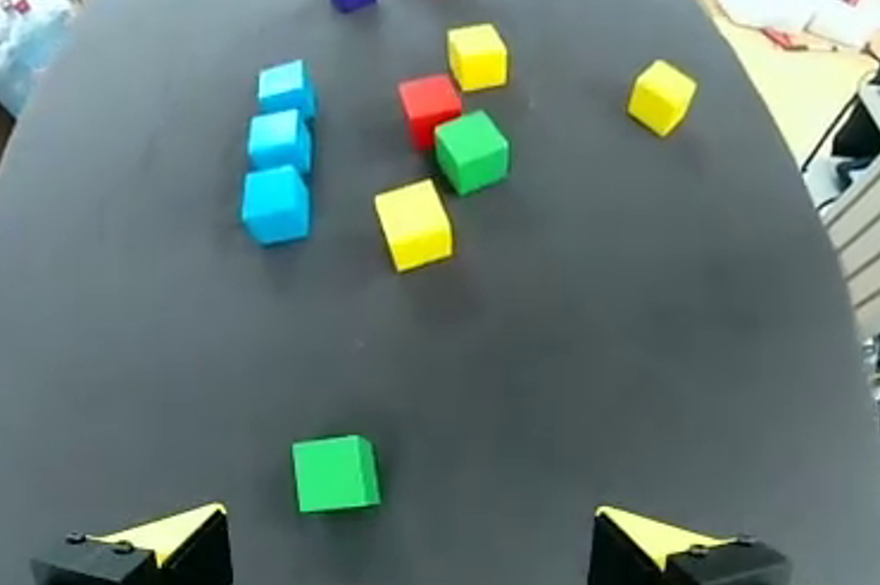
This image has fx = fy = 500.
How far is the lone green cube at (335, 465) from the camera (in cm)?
21.8
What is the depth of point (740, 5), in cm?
121.6
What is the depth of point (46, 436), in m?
0.27
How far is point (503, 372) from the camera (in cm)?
24.3
